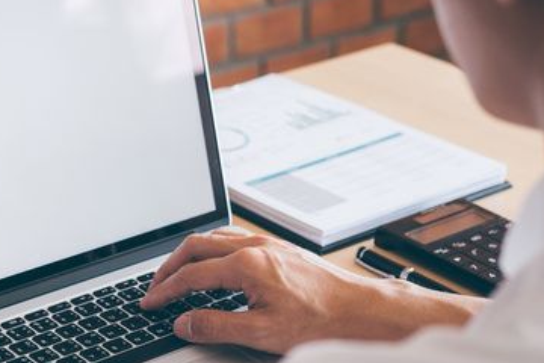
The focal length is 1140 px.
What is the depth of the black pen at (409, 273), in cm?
105.1
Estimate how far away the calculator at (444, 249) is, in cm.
107.7
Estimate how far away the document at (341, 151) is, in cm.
122.6
